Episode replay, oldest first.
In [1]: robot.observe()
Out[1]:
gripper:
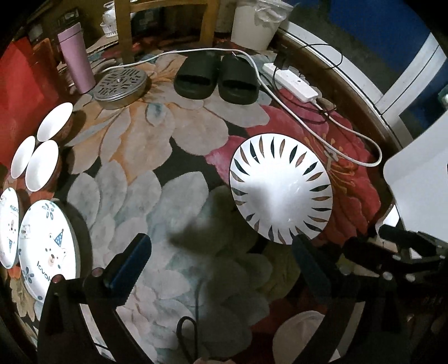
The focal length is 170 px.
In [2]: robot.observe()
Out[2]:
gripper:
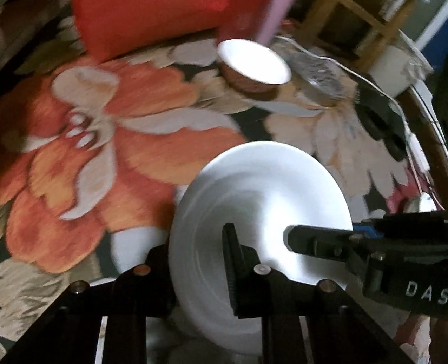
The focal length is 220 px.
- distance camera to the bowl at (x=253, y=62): 0.322 meters
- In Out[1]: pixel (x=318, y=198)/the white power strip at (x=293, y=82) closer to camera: Pixel (x=318, y=198)
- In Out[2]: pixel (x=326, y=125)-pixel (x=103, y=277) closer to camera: Pixel (x=103, y=277)
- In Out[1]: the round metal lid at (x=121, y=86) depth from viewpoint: 0.288 meters
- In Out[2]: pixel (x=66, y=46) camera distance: 0.253 meters
